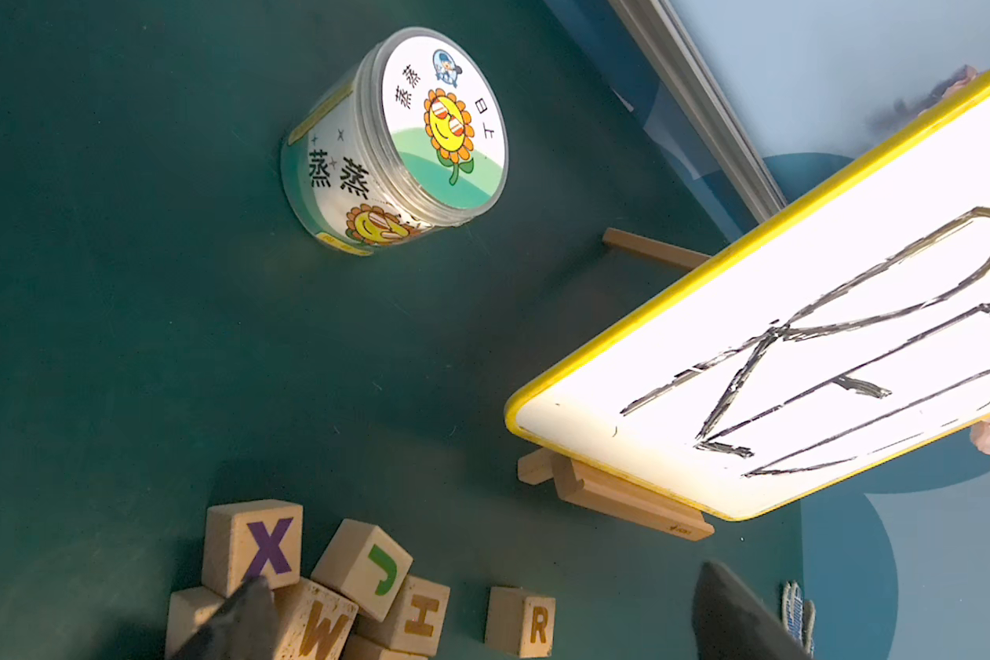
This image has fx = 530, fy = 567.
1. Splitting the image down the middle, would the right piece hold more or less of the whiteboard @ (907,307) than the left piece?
more
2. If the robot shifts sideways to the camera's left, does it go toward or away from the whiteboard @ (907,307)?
away from
